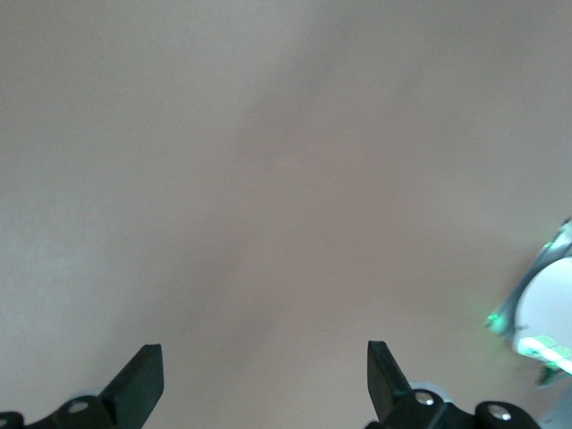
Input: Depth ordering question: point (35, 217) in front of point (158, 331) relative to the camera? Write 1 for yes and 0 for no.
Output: 1
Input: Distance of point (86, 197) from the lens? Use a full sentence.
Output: The camera sees point (86, 197) at a depth of 31.3cm.
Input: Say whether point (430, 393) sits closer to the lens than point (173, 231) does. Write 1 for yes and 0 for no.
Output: 1
